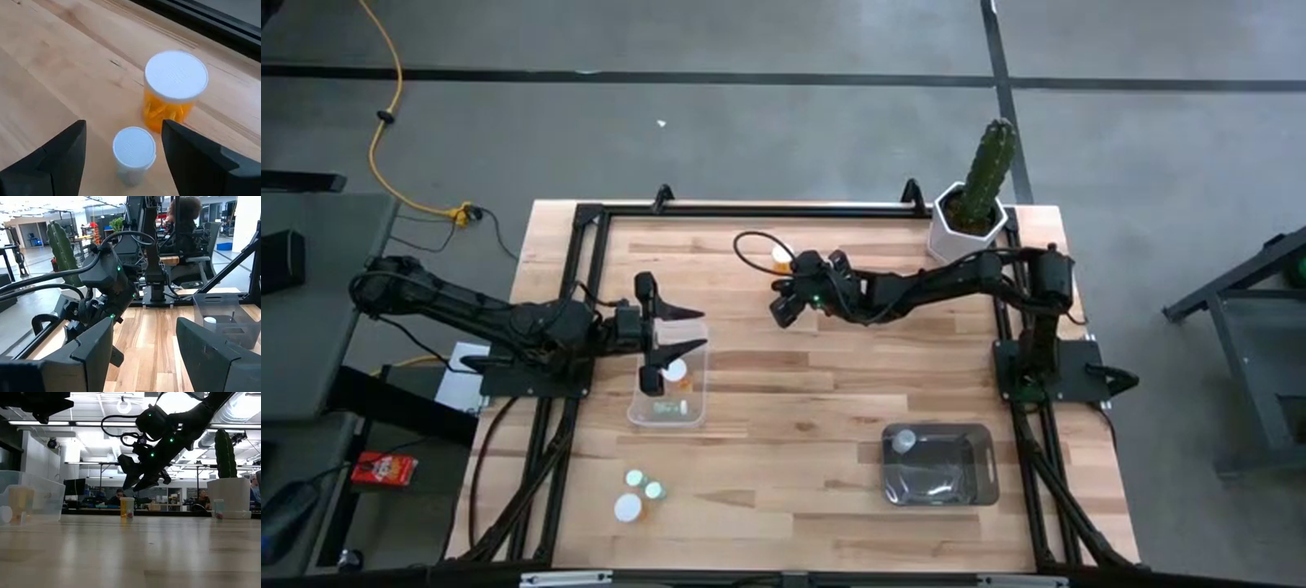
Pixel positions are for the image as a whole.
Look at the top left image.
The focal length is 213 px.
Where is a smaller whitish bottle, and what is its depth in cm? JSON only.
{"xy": [134, 152], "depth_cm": 12.8}
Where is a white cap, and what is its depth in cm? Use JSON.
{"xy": [175, 91], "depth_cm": 14.4}
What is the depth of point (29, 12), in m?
0.310
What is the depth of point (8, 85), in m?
0.235
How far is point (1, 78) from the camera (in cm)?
24.2
